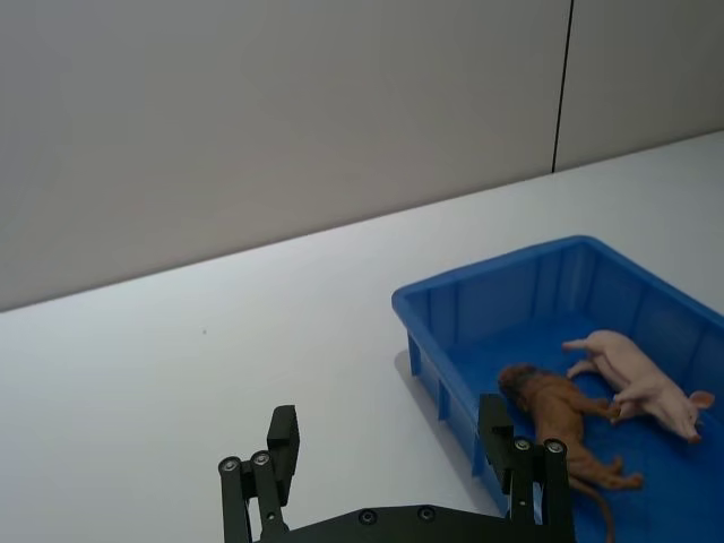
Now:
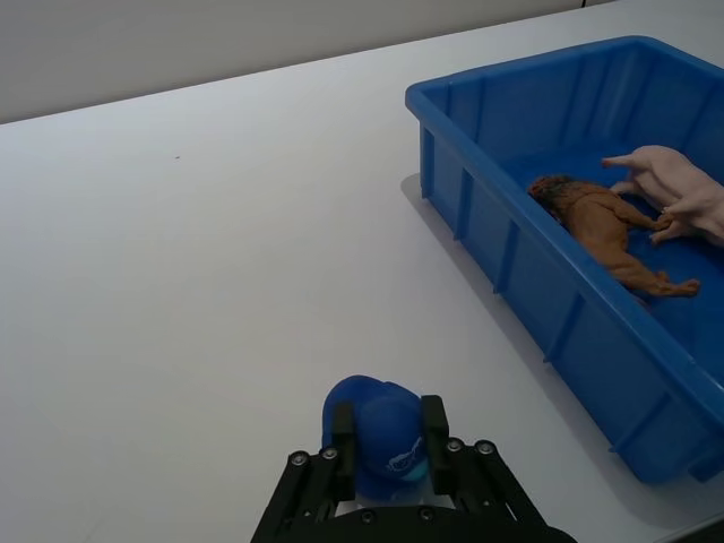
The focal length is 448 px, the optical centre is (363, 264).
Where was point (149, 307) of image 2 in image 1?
[174, 489]
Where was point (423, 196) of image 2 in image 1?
[413, 373]
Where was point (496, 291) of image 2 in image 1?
[473, 474]
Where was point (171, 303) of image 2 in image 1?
[193, 486]
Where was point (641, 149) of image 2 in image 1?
[595, 334]
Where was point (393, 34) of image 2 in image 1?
[389, 205]
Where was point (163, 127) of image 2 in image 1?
[192, 302]
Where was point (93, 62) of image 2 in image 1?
[138, 244]
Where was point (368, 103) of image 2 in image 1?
[367, 276]
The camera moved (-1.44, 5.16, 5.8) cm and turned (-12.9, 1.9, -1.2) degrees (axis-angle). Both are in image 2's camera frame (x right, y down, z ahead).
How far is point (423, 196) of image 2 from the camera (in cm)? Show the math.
Match in image 1: (413, 373)
Lens distortion: small
Without the rotation = (413, 373) rotated by (12.9, -1.9, 1.2) degrees = (396, 271)
Shift in y = 271 - 196 = 75 px
Pixels from centre = 271 - 264 = 7 px
Depth = (focal length * move down - pixels from centre * move ahead) / shift = (448 * 5.16 - 7 * 5.8) / 75 = (2311.68 - 40.6) / 75 = 2271.08 / 75 = 30.3 cm
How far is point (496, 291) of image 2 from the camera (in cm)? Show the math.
Match in image 1: (473, 474)
Lens distortion: small
Without the rotation = (473, 474) rotated by (12.9, -1.9, 1.2) degrees = (447, 362)
Shift in y = 362 - 291 = 71 px
Pixels from centre = 362 - 264 = 98 px
Depth = (focal length * move down - pixels from centre * move ahead) / shift = (448 * 5.16 - 98 * 5.8) / 71 = (2311.68 - 568.4) / 71 = 1743.28 / 71 = 24.6 cm
